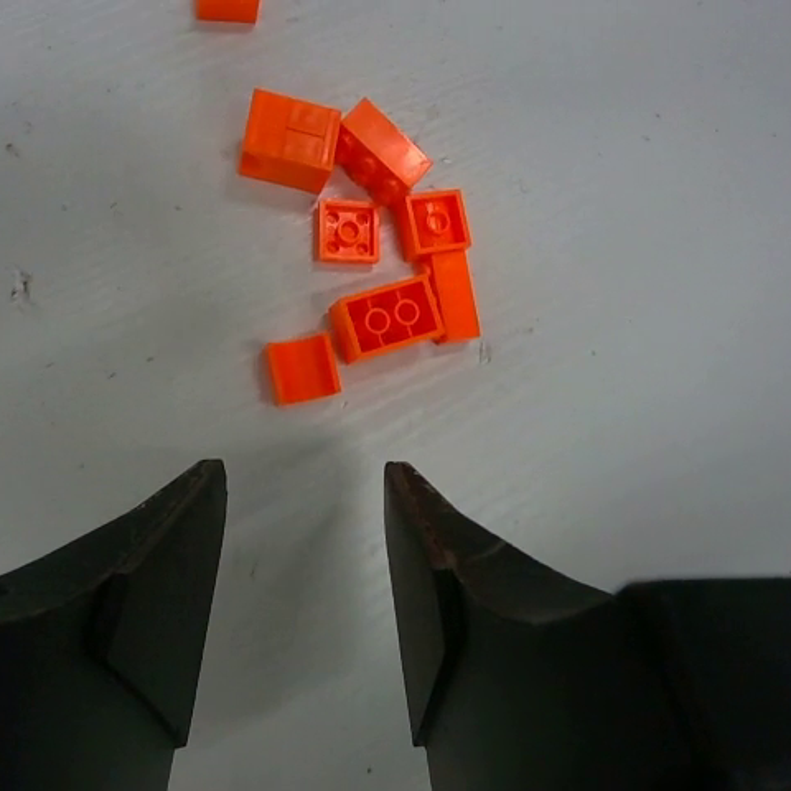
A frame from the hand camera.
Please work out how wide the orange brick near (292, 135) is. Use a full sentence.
The breadth of the orange brick near (292, 135) is about 0.021 metres.
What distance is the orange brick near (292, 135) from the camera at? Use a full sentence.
The distance from the camera to the orange brick near (292, 135) is 0.155 metres.
